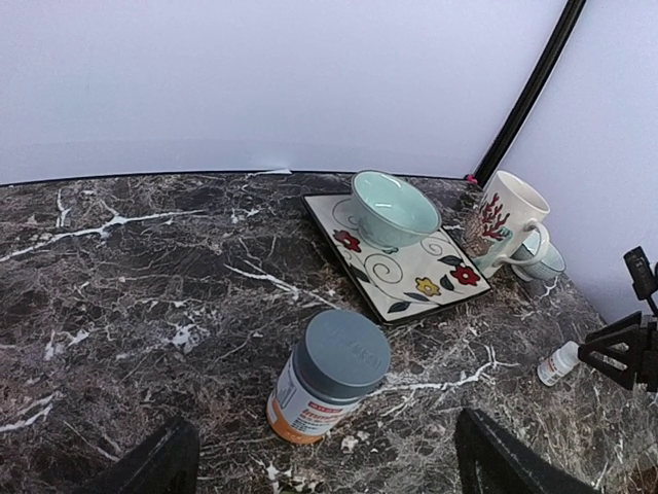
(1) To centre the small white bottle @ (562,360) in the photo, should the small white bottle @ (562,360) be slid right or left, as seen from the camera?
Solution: left
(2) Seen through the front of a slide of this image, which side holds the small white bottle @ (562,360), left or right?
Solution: right
